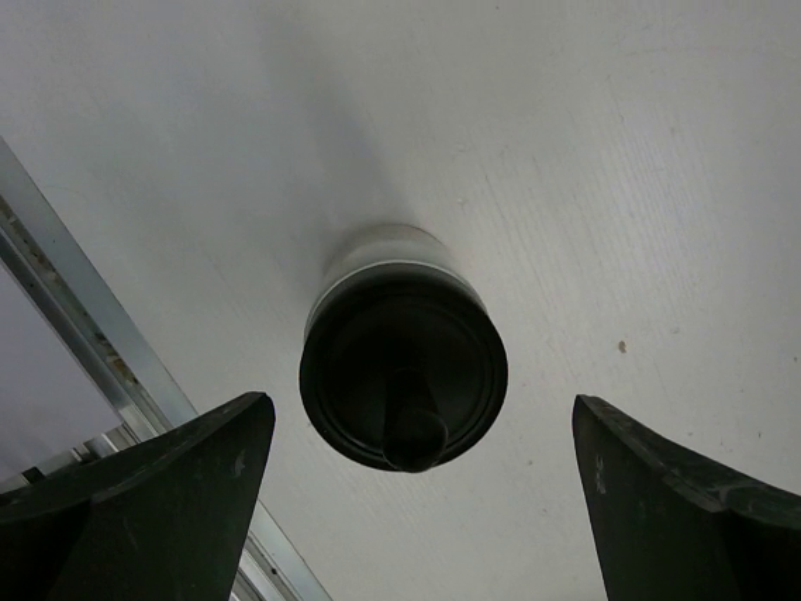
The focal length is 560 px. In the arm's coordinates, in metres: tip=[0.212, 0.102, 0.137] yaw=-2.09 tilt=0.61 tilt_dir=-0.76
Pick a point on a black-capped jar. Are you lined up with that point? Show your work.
Black-capped jar: at (404, 369)
Going straight down, the gripper lands at: (419, 405)
Offset right in the image ≈ -0.003 m
Offset up in the image ≈ 0.006 m
Image right, in the arm's axes = (cos(yaw), sin(yaw)) = (cos(-2.09), sin(-2.09)) = (-0.496, -0.868)
Image up, in the arm's axes = (-sin(yaw), cos(yaw)) = (0.868, -0.496)
Move = offset right × image right + offset up × image up = -0.003 × (-0.496, -0.868) + 0.006 × (0.868, -0.496) = (0.007, 0.000) m
Target = tip + move = (0.212, 0.102) + (0.007, 0.000) = (0.219, 0.102) m
Distance to move = √(0.007² + 0.000²) = 0.007 m
Lined up (within 0.02 m)? 0.007 < 0.02, so yes
